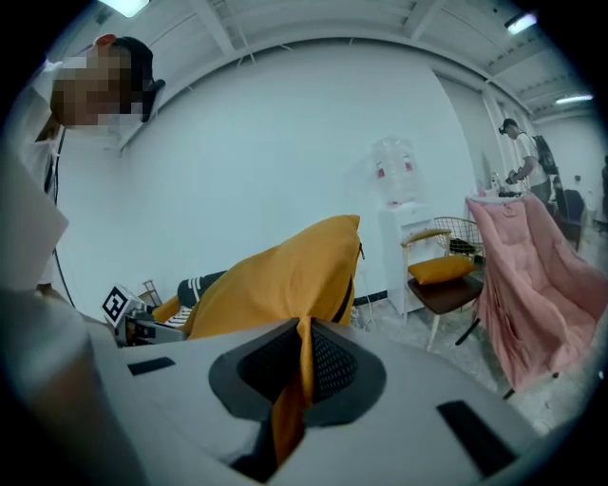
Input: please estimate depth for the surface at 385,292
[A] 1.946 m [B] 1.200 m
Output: [B]
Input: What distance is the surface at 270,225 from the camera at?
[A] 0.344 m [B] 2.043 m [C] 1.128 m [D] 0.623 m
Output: [C]
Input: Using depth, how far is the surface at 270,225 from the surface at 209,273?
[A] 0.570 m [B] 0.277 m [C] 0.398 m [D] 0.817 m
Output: [D]
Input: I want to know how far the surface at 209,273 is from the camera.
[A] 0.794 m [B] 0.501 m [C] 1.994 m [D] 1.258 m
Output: [D]
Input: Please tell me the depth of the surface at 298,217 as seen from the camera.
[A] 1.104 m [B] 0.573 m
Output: [A]
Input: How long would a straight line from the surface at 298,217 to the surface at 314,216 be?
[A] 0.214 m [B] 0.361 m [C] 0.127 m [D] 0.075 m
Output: [C]
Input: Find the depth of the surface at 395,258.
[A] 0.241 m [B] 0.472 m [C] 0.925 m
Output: [C]
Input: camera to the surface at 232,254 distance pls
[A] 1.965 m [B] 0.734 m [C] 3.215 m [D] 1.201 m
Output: [D]
